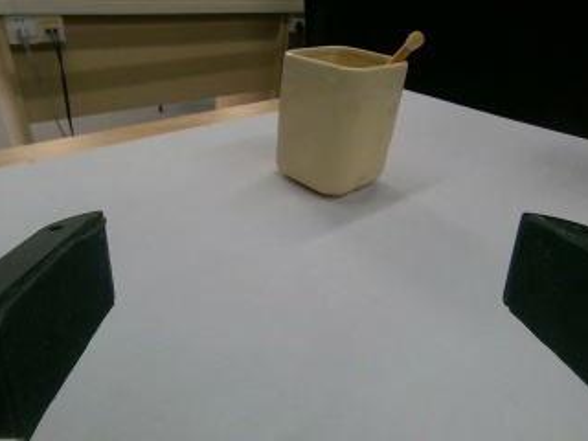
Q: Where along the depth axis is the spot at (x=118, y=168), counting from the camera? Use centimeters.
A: 37.0
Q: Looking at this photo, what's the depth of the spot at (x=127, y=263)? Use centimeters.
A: 25.8
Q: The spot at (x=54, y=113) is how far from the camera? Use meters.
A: 1.419
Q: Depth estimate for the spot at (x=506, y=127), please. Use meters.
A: 0.564
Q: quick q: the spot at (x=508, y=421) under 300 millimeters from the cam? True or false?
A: True
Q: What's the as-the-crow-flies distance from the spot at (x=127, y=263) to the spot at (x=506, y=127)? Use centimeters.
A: 52.7
